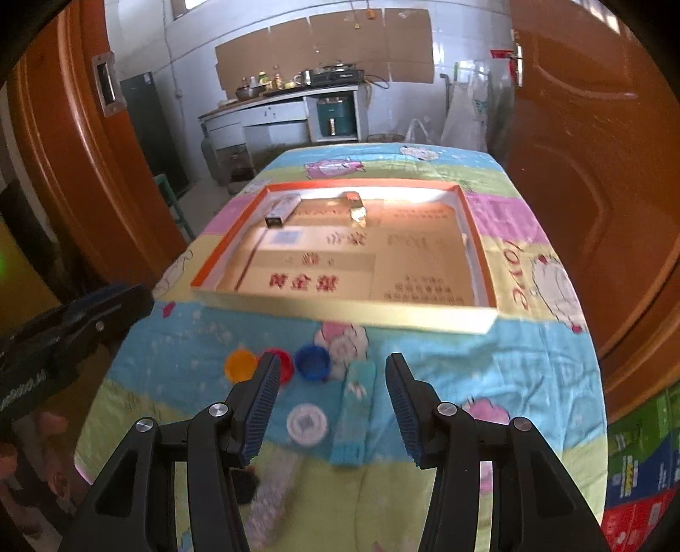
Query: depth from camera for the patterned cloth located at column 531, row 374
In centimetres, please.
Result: The camera is 17 centimetres from the patterned cloth located at column 531, row 374.
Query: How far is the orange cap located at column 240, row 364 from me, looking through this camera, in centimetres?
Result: It's about 21 centimetres away.
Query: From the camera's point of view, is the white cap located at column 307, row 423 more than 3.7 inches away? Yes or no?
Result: yes
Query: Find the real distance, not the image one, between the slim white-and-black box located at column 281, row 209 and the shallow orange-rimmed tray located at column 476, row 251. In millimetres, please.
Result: Approximately 262 millimetres.
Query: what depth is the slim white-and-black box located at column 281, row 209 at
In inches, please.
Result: That's 14 inches.
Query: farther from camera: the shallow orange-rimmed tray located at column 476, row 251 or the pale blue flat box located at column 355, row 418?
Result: The shallow orange-rimmed tray is the farther one.
